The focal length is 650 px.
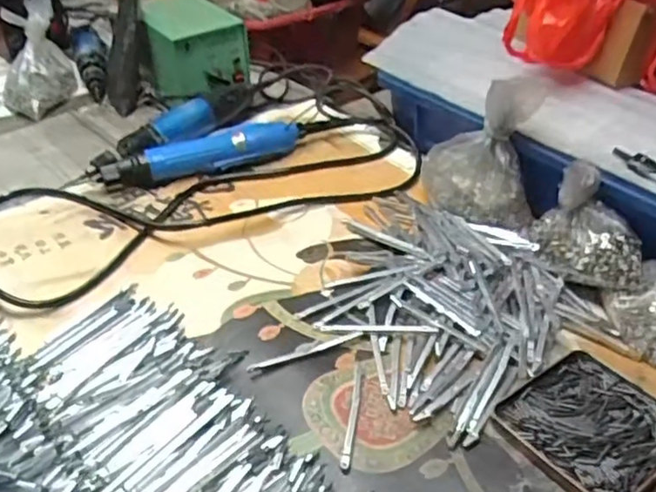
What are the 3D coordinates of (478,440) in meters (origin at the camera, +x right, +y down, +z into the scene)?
(0.097, 0.125, 0.410)

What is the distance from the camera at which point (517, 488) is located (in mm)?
381

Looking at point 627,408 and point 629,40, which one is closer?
point 627,408

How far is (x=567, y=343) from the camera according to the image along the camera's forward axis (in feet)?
1.576

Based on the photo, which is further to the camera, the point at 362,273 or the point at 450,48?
the point at 450,48

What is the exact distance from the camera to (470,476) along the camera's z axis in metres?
0.389

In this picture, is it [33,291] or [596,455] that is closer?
[596,455]

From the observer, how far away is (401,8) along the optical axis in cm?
148.8

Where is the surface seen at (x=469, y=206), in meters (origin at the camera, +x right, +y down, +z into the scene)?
(0.127, -0.035, 0.587)

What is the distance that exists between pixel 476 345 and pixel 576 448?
0.329 ft

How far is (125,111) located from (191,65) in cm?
11.1

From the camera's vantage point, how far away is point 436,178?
0.606 m

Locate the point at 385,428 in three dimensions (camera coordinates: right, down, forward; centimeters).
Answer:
(3.8, 12.0, 42.2)

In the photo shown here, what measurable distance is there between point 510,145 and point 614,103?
0.317 ft

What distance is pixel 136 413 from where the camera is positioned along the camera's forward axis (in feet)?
1.362

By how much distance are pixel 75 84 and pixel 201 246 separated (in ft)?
1.552

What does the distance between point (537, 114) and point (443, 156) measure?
89mm

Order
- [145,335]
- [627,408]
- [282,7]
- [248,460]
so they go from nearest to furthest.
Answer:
[248,460] → [627,408] → [145,335] → [282,7]

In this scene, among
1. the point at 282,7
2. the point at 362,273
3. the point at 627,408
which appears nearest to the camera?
the point at 627,408

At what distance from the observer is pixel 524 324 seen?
478 mm

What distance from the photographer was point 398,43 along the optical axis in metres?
0.730

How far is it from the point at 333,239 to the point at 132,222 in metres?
0.190

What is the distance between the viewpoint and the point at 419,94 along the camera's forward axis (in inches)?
27.13
